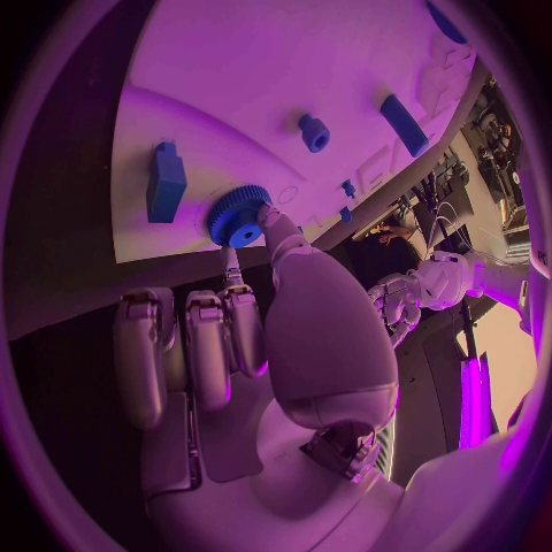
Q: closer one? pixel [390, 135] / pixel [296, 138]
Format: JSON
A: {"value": "pixel [296, 138]"}
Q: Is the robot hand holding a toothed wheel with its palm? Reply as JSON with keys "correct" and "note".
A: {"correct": false, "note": "The toothed wheel is at the fingertips, not in the palm."}
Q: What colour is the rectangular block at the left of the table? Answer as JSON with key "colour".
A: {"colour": "blue"}
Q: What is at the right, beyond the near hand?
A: It is another robotic hand and arm.
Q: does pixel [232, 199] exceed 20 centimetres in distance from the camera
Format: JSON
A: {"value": false}
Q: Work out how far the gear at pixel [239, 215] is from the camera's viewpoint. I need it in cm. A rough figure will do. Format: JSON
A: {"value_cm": 12}
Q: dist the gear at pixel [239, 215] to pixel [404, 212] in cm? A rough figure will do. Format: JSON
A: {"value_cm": 171}
